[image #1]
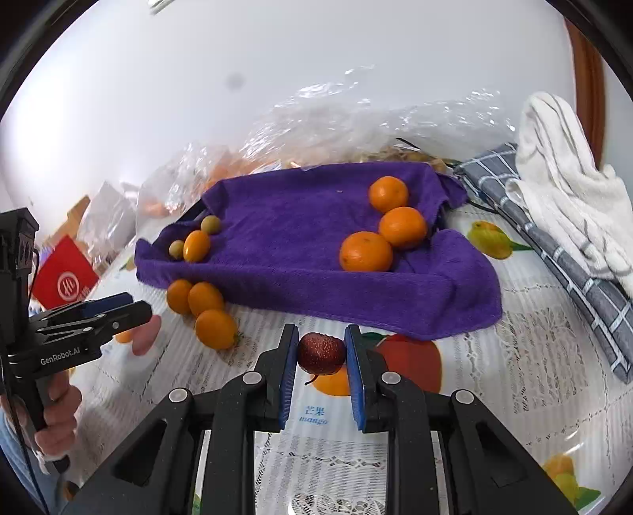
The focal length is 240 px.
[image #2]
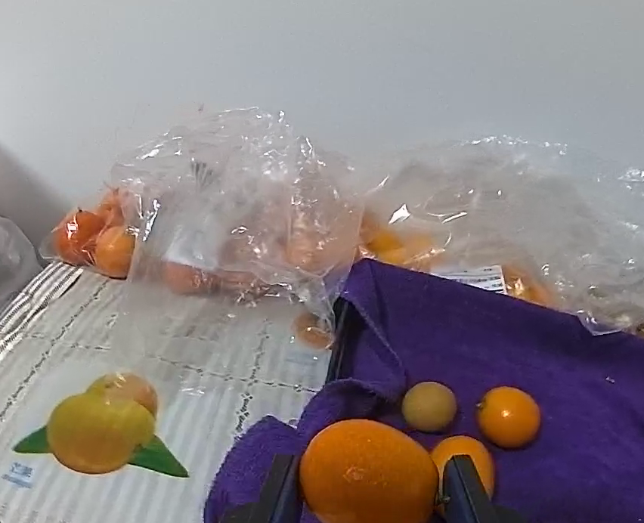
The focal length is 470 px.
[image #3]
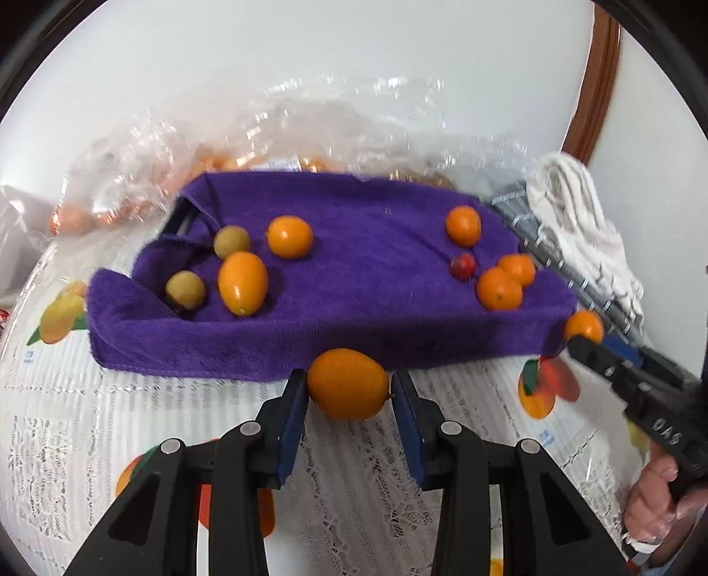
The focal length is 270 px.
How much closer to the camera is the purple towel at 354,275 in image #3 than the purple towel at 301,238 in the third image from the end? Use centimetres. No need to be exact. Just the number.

5

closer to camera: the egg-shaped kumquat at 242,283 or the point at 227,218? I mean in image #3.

egg-shaped kumquat at 242,283

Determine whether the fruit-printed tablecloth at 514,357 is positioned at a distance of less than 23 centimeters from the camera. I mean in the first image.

Yes.

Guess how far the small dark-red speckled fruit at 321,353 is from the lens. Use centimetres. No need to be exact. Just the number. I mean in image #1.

11

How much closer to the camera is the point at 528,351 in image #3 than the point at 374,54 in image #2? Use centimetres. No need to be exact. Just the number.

18

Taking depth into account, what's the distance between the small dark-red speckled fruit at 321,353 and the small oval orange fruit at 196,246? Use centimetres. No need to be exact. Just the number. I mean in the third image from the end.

21

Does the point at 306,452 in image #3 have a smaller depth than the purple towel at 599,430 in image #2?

Yes.

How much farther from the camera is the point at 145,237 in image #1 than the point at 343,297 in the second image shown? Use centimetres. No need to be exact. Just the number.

11

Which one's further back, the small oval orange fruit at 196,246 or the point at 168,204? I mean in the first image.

point at 168,204

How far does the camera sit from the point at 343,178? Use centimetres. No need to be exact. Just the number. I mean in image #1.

31

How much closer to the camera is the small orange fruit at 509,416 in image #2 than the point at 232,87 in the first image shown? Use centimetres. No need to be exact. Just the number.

13

